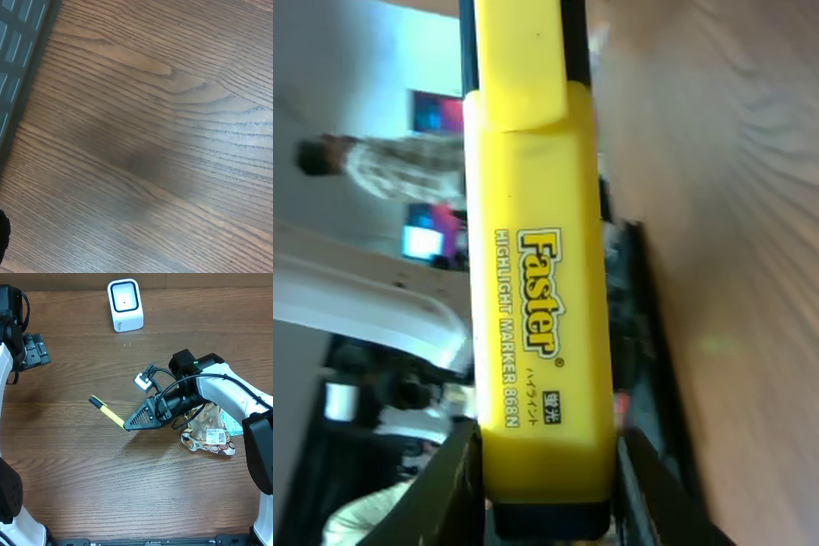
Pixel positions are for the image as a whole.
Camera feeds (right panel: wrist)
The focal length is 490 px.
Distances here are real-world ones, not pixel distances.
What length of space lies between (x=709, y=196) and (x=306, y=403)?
3995 mm

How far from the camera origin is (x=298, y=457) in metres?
3.651

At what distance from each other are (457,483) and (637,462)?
0.027m

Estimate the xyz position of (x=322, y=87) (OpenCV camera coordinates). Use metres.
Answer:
(-1.692, -1.410, 3.742)

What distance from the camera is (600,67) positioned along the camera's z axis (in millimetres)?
791

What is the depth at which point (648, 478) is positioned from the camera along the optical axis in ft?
0.228

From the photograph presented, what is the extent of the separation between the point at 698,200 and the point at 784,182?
0.109 metres

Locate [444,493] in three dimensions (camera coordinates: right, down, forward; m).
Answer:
(-0.013, 0.029, 0.066)

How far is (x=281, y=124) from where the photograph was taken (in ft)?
12.278

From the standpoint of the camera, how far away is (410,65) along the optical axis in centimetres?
353.4

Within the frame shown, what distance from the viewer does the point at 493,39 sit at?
8.5cm

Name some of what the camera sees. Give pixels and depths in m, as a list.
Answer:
- highlighter (530, 304): 0.084 m

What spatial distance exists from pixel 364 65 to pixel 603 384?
160.01 inches

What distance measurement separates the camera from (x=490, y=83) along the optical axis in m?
0.085

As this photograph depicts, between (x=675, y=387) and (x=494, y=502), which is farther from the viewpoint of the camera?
(x=675, y=387)

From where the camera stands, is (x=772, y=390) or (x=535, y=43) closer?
(x=535, y=43)

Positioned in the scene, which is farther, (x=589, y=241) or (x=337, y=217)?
(x=337, y=217)

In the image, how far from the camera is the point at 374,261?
1.107 feet
